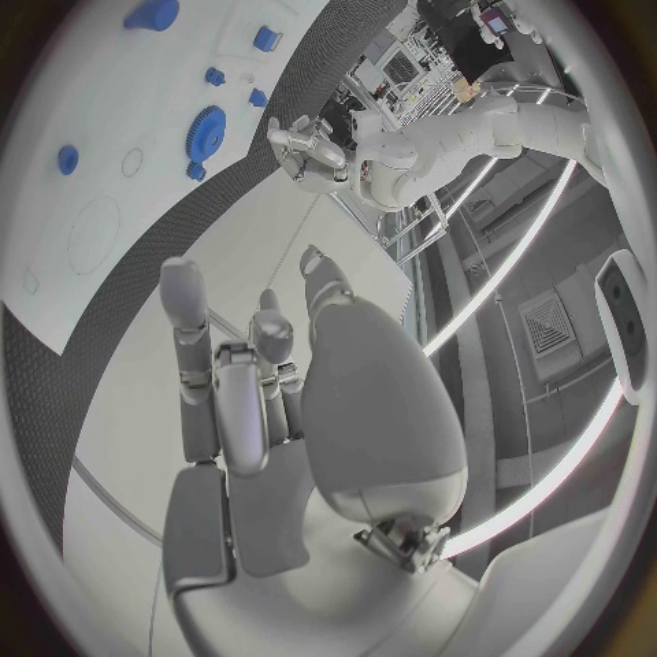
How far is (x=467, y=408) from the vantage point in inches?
66.86

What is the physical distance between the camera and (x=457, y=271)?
221.8cm

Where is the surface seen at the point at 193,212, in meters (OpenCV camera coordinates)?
(-0.188, -0.137, 0.214)

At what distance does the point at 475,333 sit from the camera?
1.859 m

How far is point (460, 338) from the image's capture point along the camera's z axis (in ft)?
6.760

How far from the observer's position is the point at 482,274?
2047 millimetres

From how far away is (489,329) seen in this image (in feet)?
5.867

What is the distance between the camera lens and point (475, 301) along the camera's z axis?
1.422 metres

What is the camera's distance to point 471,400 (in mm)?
1682

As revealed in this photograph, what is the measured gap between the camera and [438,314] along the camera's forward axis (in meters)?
2.333
